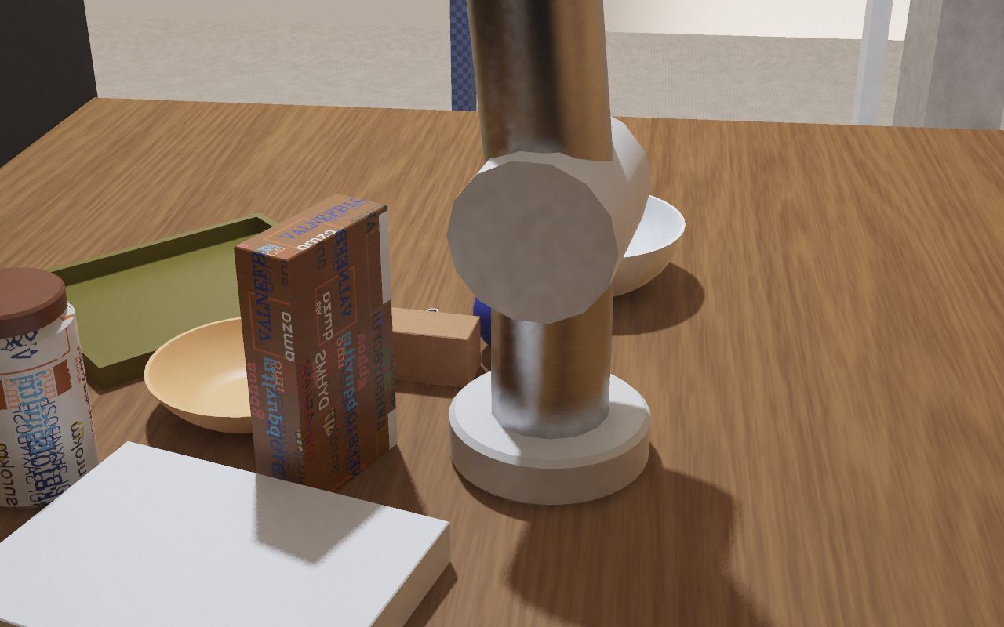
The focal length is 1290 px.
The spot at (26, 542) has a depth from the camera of 0.733 m.
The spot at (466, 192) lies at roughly 0.741 m from the camera.
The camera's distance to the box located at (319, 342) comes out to 0.773 m.
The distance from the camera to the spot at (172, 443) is 0.882 m.
